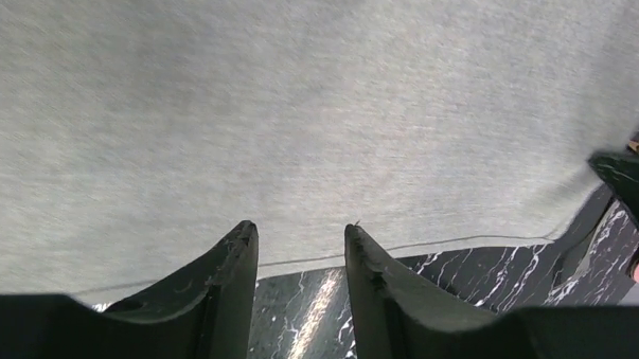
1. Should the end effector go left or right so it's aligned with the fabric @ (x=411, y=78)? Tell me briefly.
Looks like right.
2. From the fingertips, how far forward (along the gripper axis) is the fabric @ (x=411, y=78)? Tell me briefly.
0.117 m ahead.
